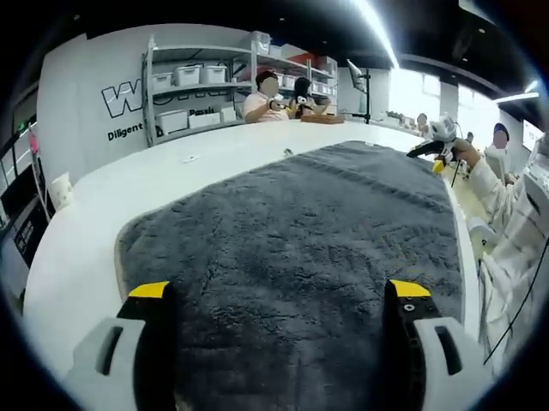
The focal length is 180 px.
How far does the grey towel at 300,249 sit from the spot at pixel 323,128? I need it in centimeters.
97.5 centimeters
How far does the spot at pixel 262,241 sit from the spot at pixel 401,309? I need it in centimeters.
11.7 centimeters
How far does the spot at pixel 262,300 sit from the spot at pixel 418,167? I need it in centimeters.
47.1 centimeters
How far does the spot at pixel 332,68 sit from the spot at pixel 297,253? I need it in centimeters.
554.7 centimeters
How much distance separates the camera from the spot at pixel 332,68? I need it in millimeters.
3826 millimeters
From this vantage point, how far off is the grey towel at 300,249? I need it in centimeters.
14.3 centimeters
